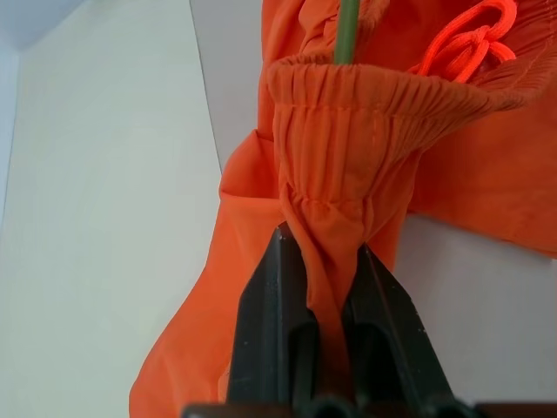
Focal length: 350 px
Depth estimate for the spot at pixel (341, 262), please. About 6.6 cm
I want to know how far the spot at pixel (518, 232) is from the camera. About 19.4 cm
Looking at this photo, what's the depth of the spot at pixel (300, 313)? About 6.0 cm
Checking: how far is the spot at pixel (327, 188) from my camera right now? About 6.4 cm
